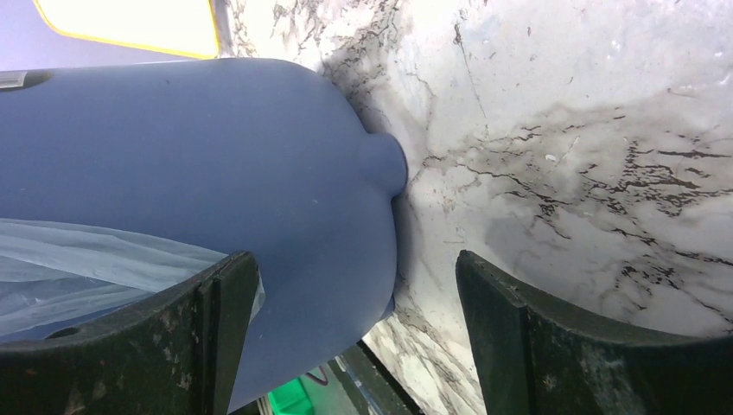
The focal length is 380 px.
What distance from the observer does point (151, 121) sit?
0.501ft

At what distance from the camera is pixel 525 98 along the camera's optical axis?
12.2 cm

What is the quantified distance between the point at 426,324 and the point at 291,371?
0.087 m

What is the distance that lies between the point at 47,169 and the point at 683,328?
0.206m

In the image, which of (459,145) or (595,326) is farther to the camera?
(459,145)

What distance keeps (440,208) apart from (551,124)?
77mm

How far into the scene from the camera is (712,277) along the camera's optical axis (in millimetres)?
89

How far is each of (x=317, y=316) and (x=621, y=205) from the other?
0.139m

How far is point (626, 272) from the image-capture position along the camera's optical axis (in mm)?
108

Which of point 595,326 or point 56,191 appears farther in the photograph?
point 56,191

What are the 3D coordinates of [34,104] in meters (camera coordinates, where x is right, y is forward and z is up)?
(-0.126, 0.140, 0.040)

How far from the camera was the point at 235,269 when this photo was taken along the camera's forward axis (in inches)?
4.87

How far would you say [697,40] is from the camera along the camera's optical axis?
7.9 centimetres

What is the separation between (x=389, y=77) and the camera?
19.2cm

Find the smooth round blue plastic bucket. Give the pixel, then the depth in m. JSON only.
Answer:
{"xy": [216, 156], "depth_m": 0.158}

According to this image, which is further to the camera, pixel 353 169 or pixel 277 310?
pixel 353 169

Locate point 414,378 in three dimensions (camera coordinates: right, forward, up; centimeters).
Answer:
(3.4, 27.8, -12.5)

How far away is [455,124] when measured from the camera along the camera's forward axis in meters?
0.156
